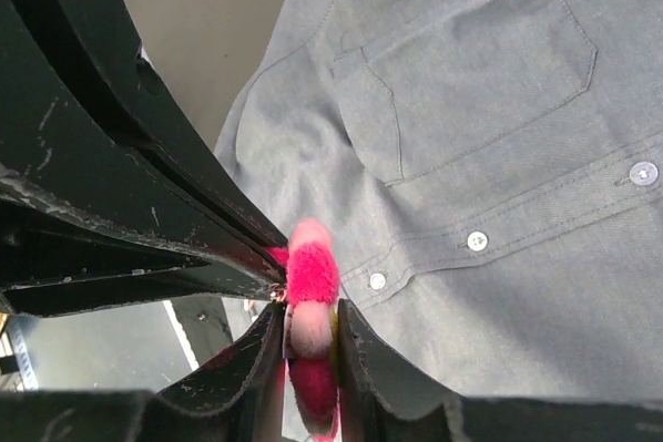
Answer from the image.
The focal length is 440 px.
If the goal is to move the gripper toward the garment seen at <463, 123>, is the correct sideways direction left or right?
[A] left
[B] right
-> B
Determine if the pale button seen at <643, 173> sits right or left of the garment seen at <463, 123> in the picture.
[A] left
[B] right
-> B
